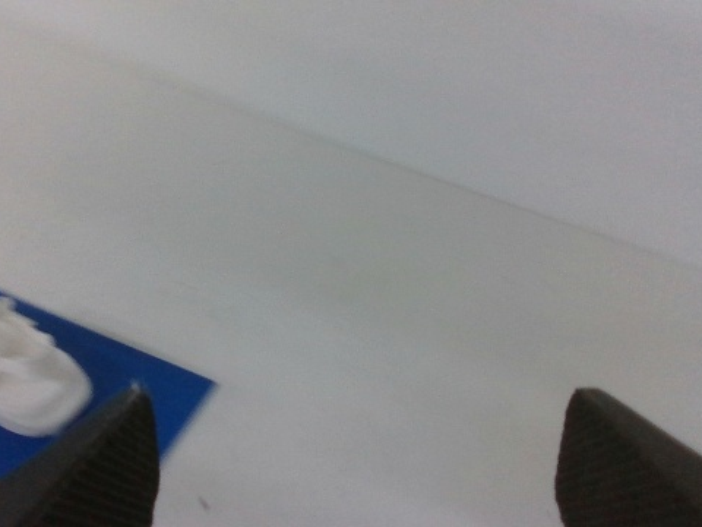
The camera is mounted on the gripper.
the surface at (413,252) vs the surface at (139,43) closest = The surface at (413,252).
estimated depth of the surface at (157,28) = 58.2cm.
lens-to-mat at pixel (171,387) distance = 38.0cm.
depth of the surface at (127,169) = 51.4cm.
d(the mat at pixel (171,387), the surface at (157,28)) = 35.3cm.
distance camera to the surface at (496,38) = 49.3cm.
dist the surface at (582,294) to the surface at (496,38) = 20.1cm.
the surface at (670,253) observed depth = 55.9cm.
